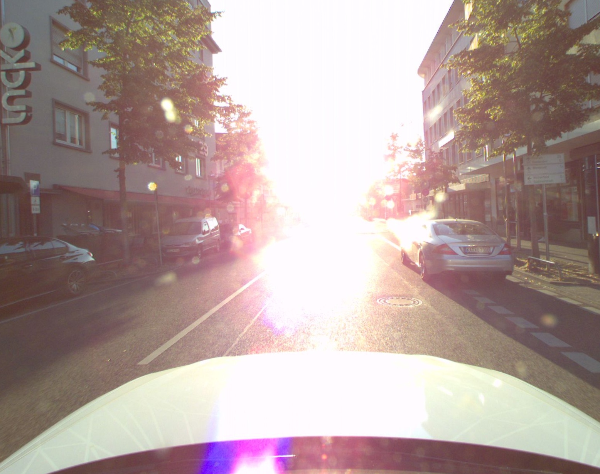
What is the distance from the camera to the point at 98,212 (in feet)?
55.8

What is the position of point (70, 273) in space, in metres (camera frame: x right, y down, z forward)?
(-5.03, 0.77, 8.52)

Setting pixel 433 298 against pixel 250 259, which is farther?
pixel 250 259

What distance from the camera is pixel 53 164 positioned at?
555 inches

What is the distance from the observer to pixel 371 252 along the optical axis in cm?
1484

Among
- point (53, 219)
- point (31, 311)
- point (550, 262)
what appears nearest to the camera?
point (31, 311)

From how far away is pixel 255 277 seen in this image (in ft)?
30.8

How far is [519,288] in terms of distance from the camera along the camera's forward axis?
24.9 feet

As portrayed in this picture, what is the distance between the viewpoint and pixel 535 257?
951cm

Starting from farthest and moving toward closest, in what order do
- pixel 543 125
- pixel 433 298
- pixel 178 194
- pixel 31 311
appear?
pixel 178 194 > pixel 543 125 > pixel 31 311 > pixel 433 298

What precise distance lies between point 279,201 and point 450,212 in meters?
30.7

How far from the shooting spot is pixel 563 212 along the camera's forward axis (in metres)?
15.4

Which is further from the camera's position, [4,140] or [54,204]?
[54,204]

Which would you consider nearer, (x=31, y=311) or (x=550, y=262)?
(x=31, y=311)

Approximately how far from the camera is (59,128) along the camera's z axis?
14740 millimetres

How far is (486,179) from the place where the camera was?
23.1m

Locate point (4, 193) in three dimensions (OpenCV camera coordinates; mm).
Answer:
(-8644, -1296, 11254)

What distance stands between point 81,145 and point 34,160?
2.92 meters

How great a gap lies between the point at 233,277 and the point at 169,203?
35.7ft

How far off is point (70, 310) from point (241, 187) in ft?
72.0

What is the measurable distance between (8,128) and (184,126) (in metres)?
5.94

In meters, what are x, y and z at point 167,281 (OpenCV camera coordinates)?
(-3.39, 1.11, 9.86)

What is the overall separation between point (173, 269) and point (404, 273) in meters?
7.61
